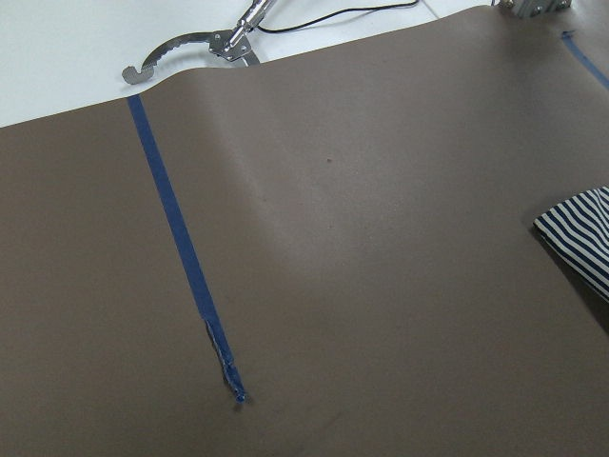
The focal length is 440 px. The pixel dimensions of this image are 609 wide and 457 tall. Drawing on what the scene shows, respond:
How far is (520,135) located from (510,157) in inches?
1.05

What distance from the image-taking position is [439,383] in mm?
261

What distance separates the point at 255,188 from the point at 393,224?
0.10 metres

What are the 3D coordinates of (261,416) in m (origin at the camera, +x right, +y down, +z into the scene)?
(-0.024, 0.103, 0.247)

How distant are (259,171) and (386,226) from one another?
10.1 cm

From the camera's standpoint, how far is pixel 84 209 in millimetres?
302

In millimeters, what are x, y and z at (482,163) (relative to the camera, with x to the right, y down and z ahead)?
(138, -53, 344)

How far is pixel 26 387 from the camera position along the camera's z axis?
24.6cm

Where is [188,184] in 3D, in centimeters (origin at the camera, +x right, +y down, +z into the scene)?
(-8.3, -3.4, 31.7)

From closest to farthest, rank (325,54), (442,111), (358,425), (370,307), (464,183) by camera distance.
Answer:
(358,425)
(370,307)
(464,183)
(442,111)
(325,54)

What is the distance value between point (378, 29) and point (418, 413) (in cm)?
49.7

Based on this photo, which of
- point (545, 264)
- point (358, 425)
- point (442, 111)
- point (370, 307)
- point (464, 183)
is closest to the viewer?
point (358, 425)

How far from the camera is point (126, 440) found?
0.24 meters

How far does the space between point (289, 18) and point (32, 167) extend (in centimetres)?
39.2

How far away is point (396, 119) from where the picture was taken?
361 mm

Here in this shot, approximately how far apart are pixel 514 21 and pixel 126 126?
14.75 inches

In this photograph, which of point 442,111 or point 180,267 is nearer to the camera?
point 180,267

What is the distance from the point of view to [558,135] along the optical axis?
0.36 metres

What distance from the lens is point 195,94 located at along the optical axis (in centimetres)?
35.5

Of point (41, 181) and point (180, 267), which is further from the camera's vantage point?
point (41, 181)

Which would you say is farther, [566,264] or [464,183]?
[464,183]

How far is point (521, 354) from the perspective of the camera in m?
0.27

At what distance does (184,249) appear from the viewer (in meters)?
0.29
